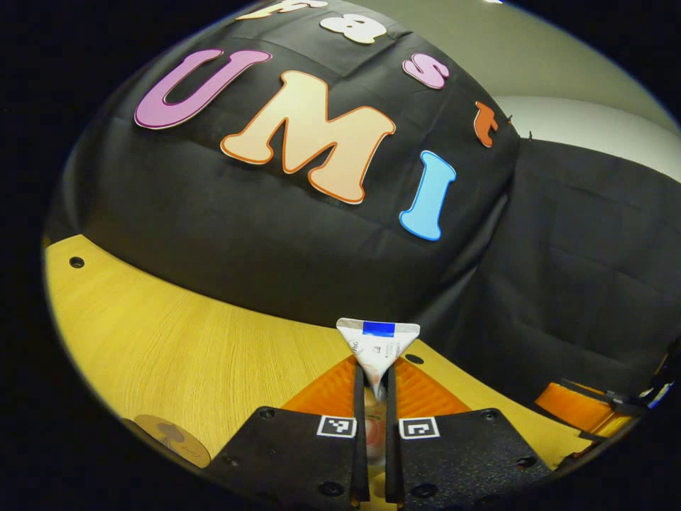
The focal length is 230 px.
Query: what is distance of pixel (x=518, y=236) to the camera
Round it.
Result: Maybe 60 cm.
Query: Find the distance between pixel (x=259, y=213) and the camera. Round it.
Result: Its depth is about 45 cm.
Query: Is pixel (x=552, y=313) or is pixel (x=486, y=232) the farther one from the camera?
Result: pixel (x=486, y=232)
Query: what depth is pixel (x=543, y=331) at
Round it.
Result: 43 cm.
Query: Work out how far pixel (x=340, y=105) is from the camera's viewpoint. Round it.
Result: 44 cm, roughly.
Query: How far into the scene is pixel (x=208, y=247), counting from the camera? Round it.
Result: It's roughly 43 cm from the lens.
Query: Between pixel (x=518, y=236) and pixel (x=543, y=331), how far is it? Round it.
Result: roughly 37 cm
